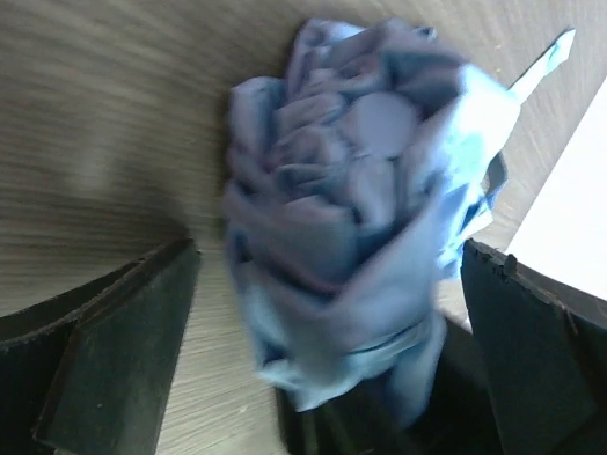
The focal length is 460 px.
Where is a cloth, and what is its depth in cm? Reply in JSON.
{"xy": [361, 153], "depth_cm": 11.9}
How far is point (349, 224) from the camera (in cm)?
11.8
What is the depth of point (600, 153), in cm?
66.8
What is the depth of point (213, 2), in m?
0.118
